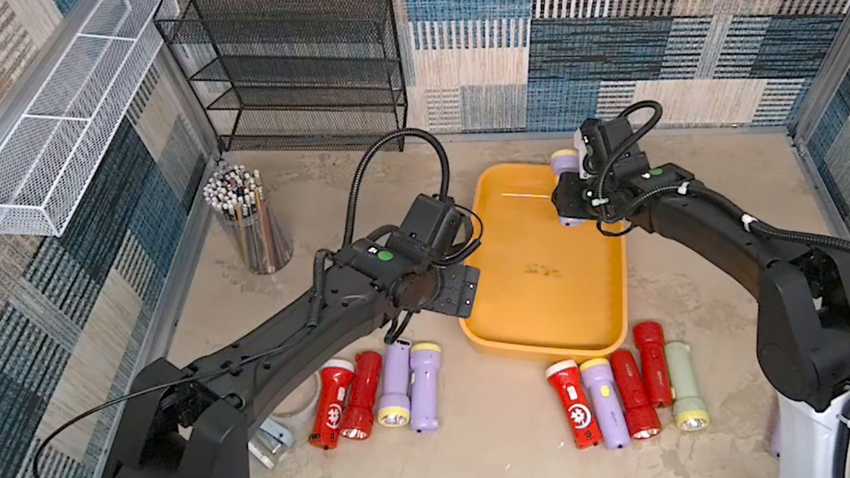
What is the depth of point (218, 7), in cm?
102.7
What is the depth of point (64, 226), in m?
0.68
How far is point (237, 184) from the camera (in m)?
0.91
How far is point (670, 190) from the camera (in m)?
0.69
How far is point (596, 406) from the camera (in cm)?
86.3
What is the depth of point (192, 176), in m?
1.18
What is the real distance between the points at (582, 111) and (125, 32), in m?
0.80
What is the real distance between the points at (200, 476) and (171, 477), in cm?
4.5
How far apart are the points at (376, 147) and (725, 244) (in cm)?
39.5
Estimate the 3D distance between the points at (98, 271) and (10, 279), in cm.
16.3
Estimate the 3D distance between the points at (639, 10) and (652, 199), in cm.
49.3
